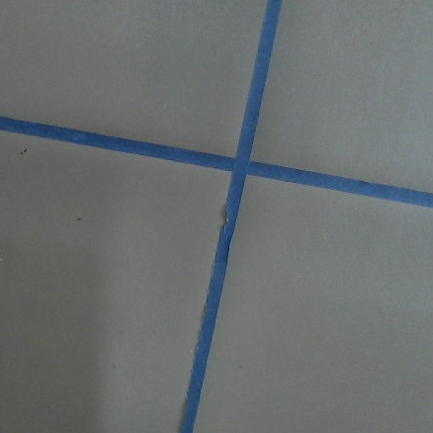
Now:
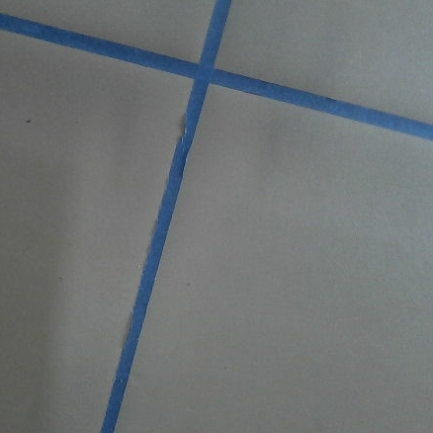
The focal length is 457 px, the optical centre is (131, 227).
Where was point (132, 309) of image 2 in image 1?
[187, 394]
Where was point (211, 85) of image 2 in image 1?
[248, 176]
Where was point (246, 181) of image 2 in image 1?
[289, 263]
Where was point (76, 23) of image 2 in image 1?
[120, 129]
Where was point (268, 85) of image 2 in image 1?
[302, 173]
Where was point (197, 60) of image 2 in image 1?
[233, 155]
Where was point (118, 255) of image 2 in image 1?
[169, 341]
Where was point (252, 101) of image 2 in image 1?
[288, 188]
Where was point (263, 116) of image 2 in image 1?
[300, 201]
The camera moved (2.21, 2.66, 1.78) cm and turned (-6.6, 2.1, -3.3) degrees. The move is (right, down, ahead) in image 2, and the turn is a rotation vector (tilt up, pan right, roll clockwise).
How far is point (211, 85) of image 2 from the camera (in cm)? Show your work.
In image 1: (248, 176)
Lens distortion: small
Corrected for the turn = (248, 176) rotated by (6.6, -2.1, 3.3) degrees = (237, 129)
Shift in y = 129 − 85 = 44 px
Pixels from centre = 129 − 227 = -98 px
Depth = (focal length × move down − pixels from centre × move ahead) ÷ shift = (457 × 2.66 − (-98) × 1.78) ÷ 44 = (1215.62 − (-174.44)) ÷ 44 = 1390.06 ÷ 44 = 31.6 cm
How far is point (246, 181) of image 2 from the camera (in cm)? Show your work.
In image 1: (289, 263)
Lens distortion: small
Corrected for the turn = (289, 263) rotated by (6.6, -2.1, 3.3) degrees = (269, 219)
Shift in y = 219 − 181 = 38 px
Pixels from centre = 219 − 227 = -8 px
Depth = (focal length × move down − pixels from centre × move ahead) ÷ shift = (457 × 2.66 − (-8) × 1.78) ÷ 38 = (1215.62 − (-14.24)) ÷ 38 = 1229.86 ÷ 38 = 32.4 cm
